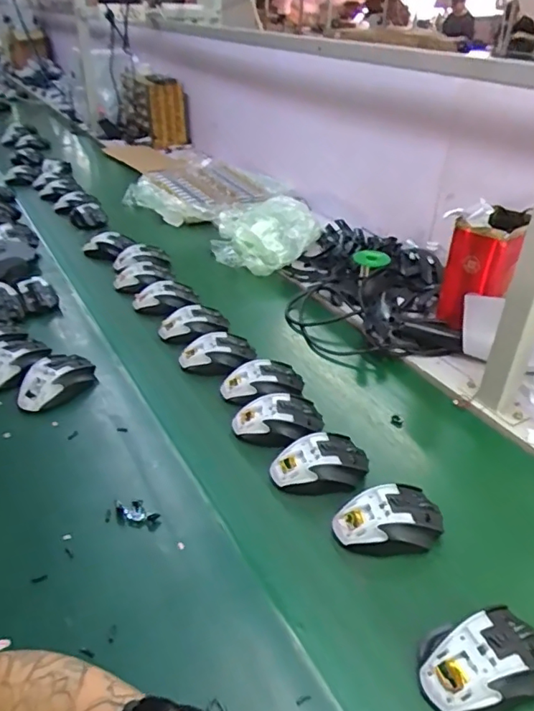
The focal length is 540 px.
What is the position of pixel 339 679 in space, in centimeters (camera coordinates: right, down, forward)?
(6.2, 27.7, 45.8)

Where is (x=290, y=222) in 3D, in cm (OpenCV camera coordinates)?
(5.1, -28.9, 116.6)

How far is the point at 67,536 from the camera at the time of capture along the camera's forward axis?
0.562 metres

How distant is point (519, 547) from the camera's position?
73.4 cm

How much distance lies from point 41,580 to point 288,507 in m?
0.267

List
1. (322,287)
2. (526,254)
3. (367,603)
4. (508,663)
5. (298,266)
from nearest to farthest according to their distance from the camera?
(508,663) < (367,603) < (526,254) < (322,287) < (298,266)

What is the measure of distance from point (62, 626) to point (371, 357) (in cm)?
58.1

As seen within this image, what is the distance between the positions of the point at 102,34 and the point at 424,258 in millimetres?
2164

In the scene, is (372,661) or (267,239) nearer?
(372,661)

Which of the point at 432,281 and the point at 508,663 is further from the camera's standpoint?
the point at 432,281

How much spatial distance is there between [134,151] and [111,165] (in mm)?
136

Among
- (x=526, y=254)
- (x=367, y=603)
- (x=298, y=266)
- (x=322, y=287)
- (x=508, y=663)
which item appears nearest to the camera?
(x=508, y=663)

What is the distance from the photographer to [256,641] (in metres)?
0.476

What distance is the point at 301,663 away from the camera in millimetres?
464

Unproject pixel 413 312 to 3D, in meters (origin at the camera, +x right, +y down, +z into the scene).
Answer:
(0.268, -0.080, 0.984)

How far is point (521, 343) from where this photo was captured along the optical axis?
703 mm

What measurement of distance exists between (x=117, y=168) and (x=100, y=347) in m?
1.405

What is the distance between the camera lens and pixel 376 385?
867mm

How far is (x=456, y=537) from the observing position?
2.561 ft

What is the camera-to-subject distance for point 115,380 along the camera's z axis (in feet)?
2.638

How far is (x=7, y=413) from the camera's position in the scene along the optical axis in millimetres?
723

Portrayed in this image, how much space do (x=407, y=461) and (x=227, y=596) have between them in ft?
0.958

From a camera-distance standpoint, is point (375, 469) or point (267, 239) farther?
point (267, 239)
